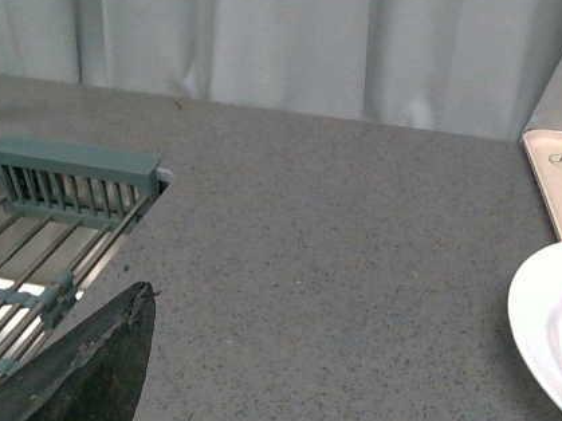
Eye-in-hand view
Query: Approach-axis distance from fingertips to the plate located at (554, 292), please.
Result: around 24.1 centimeters
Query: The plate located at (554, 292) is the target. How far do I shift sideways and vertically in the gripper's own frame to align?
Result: right: 16.8 centimeters; down: 19.4 centimeters
